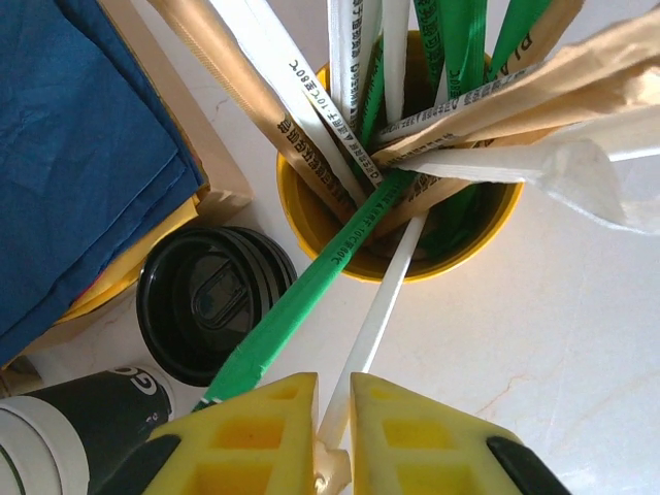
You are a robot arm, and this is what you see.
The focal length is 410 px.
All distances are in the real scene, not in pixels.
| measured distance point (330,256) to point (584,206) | 77 mm. |
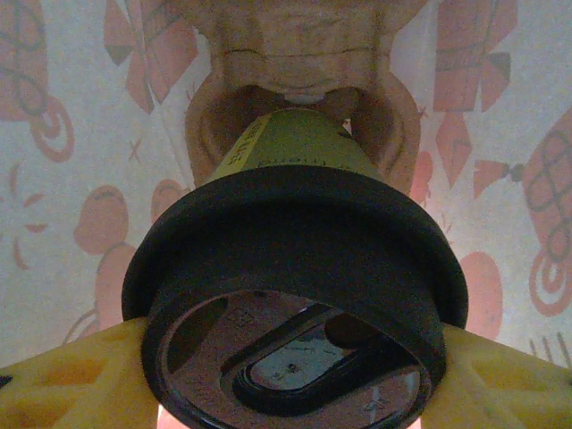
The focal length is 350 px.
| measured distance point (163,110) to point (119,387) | 113 mm. |
